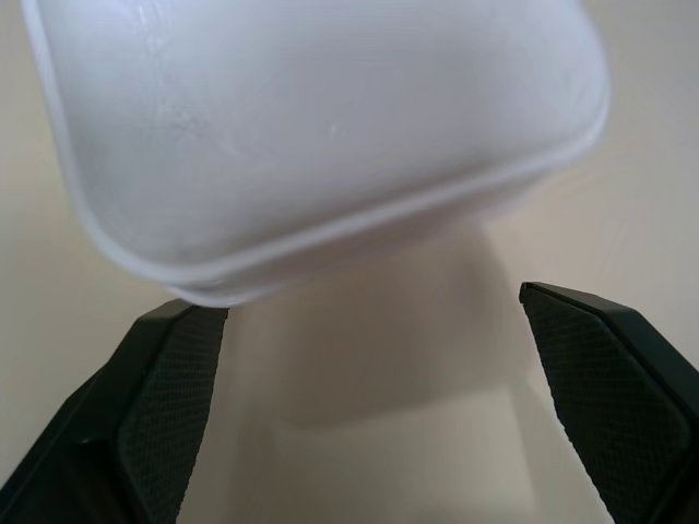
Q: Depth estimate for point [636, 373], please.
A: 64 millimetres.
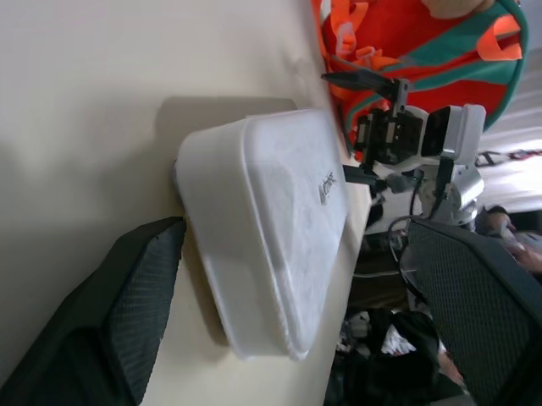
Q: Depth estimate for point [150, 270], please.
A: 72 millimetres.
